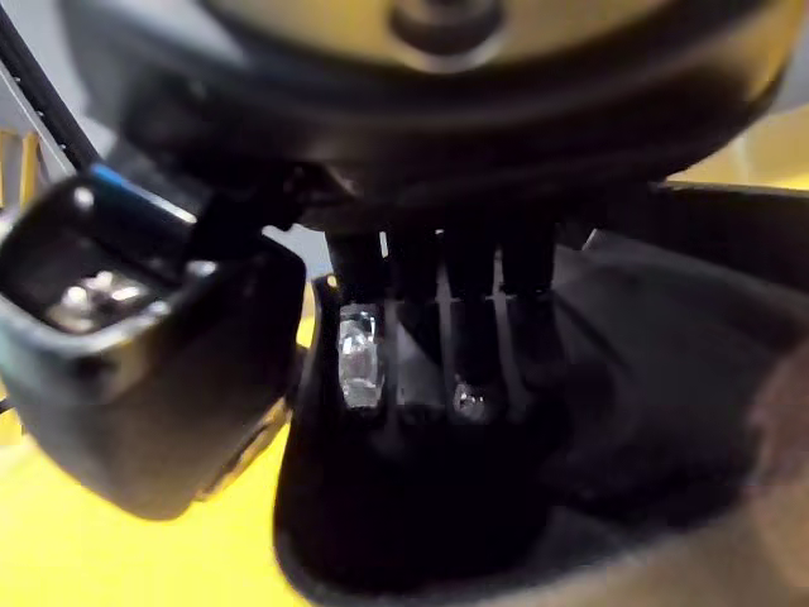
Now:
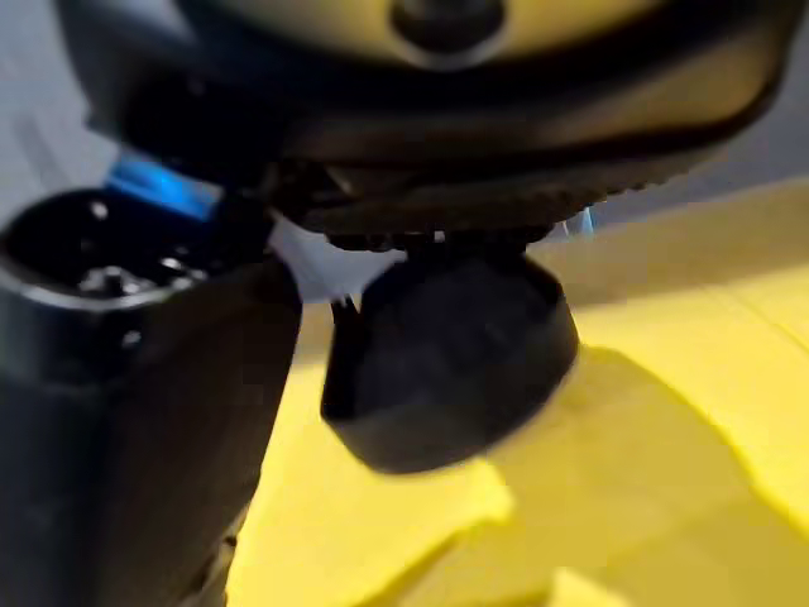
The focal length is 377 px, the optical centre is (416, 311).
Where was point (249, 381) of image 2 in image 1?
on the gripper
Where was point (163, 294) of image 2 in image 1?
on the gripper
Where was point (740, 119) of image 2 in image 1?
on the gripper
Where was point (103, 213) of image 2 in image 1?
on the gripper
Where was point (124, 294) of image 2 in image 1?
on the gripper
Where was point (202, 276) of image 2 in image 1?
on the gripper
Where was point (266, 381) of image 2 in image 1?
on the gripper
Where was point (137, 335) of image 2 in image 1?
on the gripper
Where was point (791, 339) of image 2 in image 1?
out of view
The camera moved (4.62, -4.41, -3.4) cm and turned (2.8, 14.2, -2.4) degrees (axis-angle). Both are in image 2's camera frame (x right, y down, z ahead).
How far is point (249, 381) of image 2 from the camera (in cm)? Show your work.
Same point in image 1: it moves with the camera, so can't triangulate
Depth ≈ 6.1 cm
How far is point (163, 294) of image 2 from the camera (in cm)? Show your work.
Same point in image 1: it moves with the camera, so can't triangulate
Depth ≈ 4.2 cm
